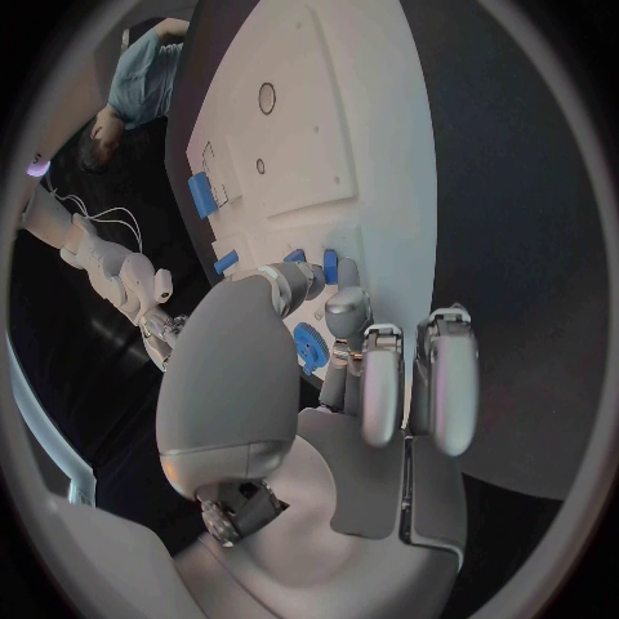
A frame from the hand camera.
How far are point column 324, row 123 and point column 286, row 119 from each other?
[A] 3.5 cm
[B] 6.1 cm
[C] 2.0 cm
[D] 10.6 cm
A
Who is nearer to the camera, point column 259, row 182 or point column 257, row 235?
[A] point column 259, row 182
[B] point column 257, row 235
A
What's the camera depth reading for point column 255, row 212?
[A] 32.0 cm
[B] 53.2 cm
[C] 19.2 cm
C
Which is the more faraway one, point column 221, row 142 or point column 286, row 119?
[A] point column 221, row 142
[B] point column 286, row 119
A
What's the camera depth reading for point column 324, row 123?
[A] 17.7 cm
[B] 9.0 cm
B
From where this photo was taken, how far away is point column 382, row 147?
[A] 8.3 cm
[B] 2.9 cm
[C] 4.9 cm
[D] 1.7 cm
A
